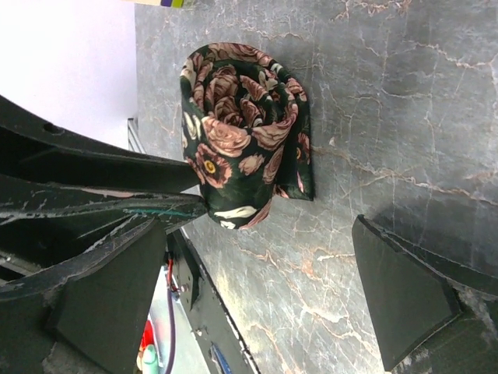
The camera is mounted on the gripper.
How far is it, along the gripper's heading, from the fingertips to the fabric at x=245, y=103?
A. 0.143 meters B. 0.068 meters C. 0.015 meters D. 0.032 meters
B. 0.068 meters
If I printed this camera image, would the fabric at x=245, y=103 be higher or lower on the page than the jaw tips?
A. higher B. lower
A. higher
